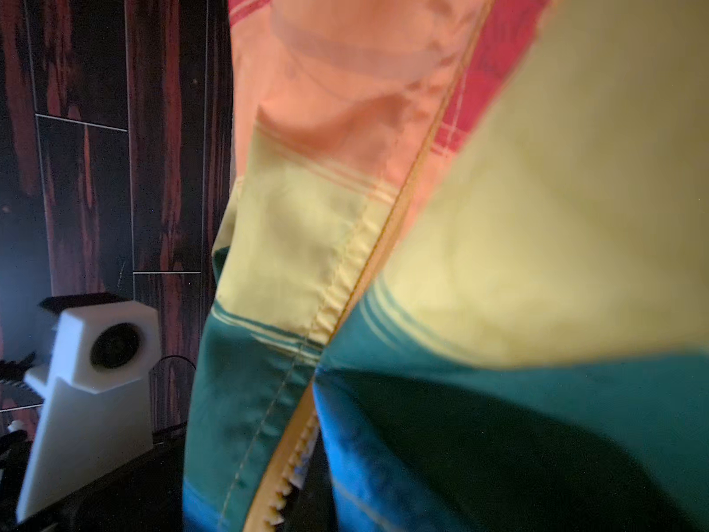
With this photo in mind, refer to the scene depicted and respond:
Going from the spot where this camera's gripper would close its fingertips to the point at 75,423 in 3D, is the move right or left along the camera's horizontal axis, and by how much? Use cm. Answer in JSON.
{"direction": "left", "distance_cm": 11.1}

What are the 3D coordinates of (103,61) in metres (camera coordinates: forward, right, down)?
(0.429, -0.381, -0.290)

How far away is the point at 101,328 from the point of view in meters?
0.114

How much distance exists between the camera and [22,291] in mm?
449

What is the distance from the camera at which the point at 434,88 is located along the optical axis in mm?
56

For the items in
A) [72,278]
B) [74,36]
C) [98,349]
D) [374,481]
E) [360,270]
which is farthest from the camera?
[72,278]

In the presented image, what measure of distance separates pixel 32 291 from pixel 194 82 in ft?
1.371

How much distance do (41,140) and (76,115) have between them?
60 millimetres

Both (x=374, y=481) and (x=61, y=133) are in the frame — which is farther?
(x=61, y=133)

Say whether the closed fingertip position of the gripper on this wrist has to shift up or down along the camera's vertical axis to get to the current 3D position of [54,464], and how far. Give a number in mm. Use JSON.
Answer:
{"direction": "down", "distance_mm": 27}

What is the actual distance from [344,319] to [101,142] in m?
0.580

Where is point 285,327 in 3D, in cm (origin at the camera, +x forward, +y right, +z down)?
(9.3, -2.2, 1.8)

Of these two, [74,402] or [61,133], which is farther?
[61,133]

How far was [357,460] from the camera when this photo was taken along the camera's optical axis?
6.5cm

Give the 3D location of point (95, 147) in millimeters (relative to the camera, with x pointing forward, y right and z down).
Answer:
(449, -412, -176)

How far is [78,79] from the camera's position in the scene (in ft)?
1.378

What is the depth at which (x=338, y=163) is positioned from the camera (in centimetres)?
7.9

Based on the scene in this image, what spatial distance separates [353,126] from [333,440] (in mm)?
73

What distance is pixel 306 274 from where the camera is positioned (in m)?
0.087

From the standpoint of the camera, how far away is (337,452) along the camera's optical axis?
68 mm

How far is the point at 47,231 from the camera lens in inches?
17.55

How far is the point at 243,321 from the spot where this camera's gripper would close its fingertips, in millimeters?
44

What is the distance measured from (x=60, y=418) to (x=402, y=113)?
165mm

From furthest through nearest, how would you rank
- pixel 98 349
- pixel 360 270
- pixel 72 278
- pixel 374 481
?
pixel 72 278, pixel 98 349, pixel 360 270, pixel 374 481

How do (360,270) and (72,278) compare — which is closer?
(360,270)

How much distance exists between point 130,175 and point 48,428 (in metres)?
0.493

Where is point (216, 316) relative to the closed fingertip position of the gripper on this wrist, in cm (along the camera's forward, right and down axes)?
(0.6, -4.2, -3.3)
